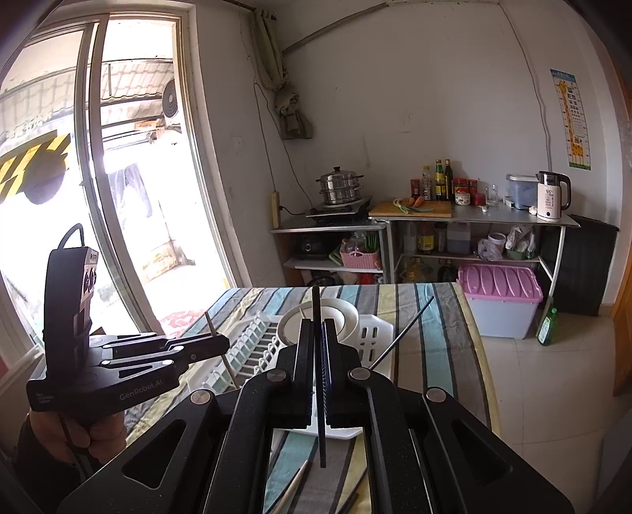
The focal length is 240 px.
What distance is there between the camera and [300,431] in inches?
11.58

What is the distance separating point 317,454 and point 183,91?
64.18 inches

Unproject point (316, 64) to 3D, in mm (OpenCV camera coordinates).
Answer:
(15, -1436, 1304)

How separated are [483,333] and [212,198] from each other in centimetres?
172.3

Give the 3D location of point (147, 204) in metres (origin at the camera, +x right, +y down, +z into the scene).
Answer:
(-1.863, -0.685, 2.204)

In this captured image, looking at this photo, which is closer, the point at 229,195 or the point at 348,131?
the point at 229,195

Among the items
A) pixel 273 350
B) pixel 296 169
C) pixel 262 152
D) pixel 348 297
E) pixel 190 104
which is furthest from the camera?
pixel 296 169

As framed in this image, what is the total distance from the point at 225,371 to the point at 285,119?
5.441 ft

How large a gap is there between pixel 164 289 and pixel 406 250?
2943mm

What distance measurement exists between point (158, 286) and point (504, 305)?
3.762 meters

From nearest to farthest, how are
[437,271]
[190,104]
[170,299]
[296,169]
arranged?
1. [190,104]
2. [437,271]
3. [296,169]
4. [170,299]

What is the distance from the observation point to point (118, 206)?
1.896m

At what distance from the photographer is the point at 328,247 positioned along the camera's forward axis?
1.549 meters

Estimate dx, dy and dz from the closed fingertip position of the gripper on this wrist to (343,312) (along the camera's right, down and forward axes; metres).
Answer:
(0.054, 0.052, 0.319)

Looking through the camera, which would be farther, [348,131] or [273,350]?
[348,131]

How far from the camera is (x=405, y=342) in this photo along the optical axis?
1.433ft

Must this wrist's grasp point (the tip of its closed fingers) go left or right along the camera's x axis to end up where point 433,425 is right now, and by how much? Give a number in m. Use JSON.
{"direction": "right", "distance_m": 0.034}

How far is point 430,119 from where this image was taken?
1186 mm

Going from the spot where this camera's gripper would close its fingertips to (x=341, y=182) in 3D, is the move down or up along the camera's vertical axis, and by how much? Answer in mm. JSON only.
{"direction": "up", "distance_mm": 517}

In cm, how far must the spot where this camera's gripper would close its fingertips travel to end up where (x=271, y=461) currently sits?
28.3

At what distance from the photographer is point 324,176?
4.544 feet

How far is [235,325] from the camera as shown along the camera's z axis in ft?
1.943

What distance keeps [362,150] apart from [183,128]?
1.151 meters

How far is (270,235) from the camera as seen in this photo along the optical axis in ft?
5.008

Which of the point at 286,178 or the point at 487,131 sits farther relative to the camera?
the point at 286,178

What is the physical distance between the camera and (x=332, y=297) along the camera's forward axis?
63.8cm

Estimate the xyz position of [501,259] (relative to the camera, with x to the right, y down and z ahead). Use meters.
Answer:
(1.122, -0.035, 1.145)
